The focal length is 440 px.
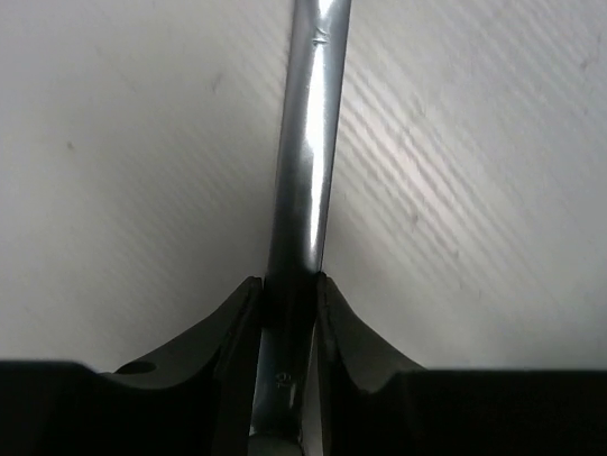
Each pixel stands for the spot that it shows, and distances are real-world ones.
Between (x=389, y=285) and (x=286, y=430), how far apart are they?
61mm

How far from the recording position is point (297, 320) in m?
0.14

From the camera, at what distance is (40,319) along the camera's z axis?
0.15m

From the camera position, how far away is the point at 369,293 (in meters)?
0.14

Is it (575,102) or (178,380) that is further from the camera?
(575,102)

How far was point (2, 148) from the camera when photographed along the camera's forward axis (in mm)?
139

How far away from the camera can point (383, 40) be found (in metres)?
0.13

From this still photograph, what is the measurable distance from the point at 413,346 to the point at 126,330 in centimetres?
9.7

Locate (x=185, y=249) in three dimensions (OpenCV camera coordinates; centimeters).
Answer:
(-3.8, 0.7, 14.3)

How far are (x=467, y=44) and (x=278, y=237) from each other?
0.08 m

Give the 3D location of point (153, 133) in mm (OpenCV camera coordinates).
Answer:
(-47, -30, 138)

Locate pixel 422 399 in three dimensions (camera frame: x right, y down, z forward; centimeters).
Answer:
(0.9, 1.3, 3.2)

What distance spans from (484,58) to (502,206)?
4.6 centimetres

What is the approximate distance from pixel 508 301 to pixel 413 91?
0.247 ft

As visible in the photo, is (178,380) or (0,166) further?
(0,166)

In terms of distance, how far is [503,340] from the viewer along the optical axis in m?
0.15

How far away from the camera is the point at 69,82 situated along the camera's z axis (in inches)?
5.36

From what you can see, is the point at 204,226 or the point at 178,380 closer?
the point at 178,380

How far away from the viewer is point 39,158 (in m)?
0.14

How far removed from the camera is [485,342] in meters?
0.15

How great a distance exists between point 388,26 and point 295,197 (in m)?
0.06
